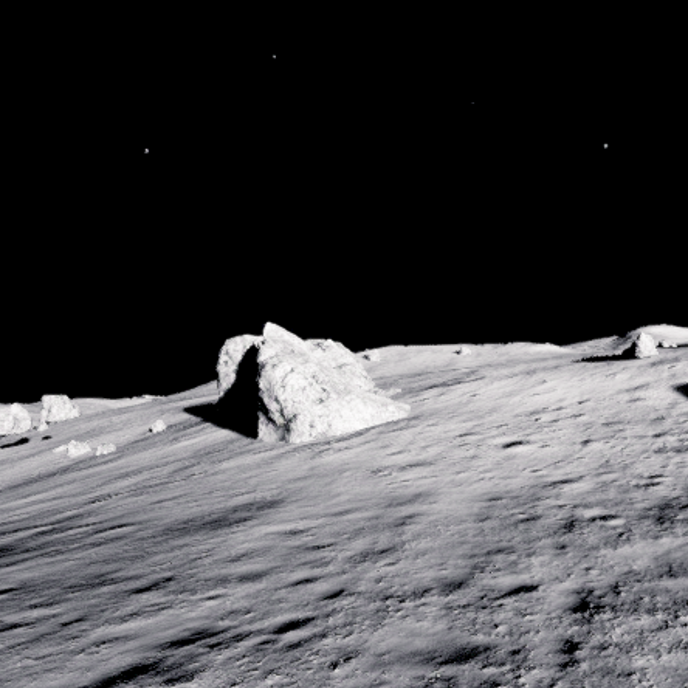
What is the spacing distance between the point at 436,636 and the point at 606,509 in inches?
293

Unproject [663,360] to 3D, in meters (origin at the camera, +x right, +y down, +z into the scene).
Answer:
(22.04, 1.26, 31.63)

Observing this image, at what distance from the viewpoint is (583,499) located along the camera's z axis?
13.1 metres

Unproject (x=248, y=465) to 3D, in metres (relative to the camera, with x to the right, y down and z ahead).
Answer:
(-4.35, 5.84, 24.45)

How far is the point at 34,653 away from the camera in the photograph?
8330 mm

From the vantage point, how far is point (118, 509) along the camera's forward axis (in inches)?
798

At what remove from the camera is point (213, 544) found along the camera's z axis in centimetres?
1312

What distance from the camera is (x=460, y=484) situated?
1602cm

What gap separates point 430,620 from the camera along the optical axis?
24.7 ft

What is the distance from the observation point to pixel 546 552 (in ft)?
32.2

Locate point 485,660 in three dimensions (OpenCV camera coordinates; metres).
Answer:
(1.82, 4.04, 6.21)

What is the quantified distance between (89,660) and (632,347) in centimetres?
3543

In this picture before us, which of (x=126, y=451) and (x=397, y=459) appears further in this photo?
(x=126, y=451)

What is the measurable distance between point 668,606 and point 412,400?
2639 cm

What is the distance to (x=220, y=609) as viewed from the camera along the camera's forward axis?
29.6ft

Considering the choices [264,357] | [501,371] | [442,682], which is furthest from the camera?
[501,371]

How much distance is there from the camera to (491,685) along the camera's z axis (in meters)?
5.66

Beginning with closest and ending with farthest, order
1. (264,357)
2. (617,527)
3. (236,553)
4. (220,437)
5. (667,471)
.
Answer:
(617,527), (236,553), (667,471), (264,357), (220,437)

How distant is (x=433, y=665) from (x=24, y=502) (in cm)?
2869

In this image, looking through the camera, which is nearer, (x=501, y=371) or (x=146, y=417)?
(x=501, y=371)

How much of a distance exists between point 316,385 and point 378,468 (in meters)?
10.9

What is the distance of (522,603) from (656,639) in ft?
6.58
